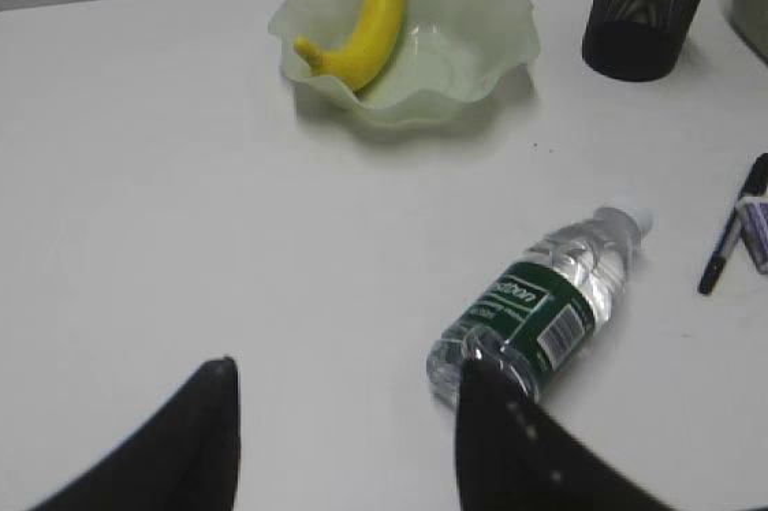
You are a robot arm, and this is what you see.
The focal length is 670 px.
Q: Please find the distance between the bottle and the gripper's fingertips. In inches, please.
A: 10.2
